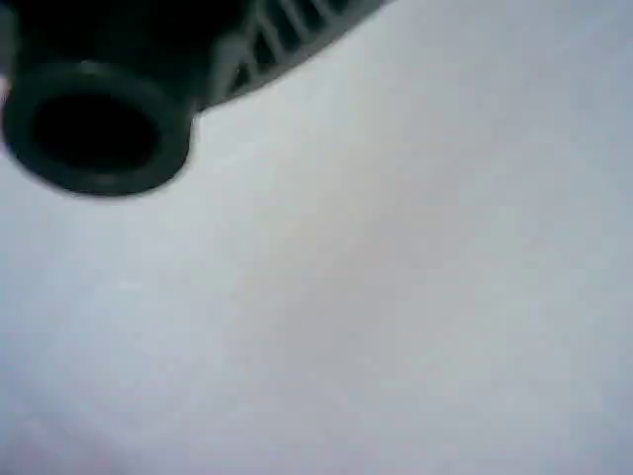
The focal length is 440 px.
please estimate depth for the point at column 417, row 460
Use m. Roughly 0.312 m
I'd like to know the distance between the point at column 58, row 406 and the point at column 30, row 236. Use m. Roughly 0.124 m
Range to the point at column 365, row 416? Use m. Roughly 0.316 m
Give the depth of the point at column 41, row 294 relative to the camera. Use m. Roughly 0.316 m
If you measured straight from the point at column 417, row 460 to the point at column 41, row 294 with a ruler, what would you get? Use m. Roughly 0.289 m
